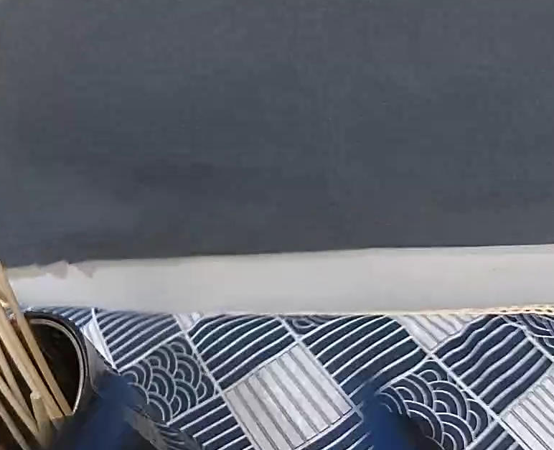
As for the spot at pixel x=136, y=276 and the upright metal holder at x=8, y=401, the farther away is the spot at pixel x=136, y=276.
The camera is separated from the spot at pixel x=113, y=64 by 30.4cm.
From where the picture was taken, the spot at pixel x=209, y=417 is about 31.8cm away.
Taking depth into account, the upright metal holder at x=8, y=401 and the spot at pixel x=113, y=64 are 24.6cm apart.
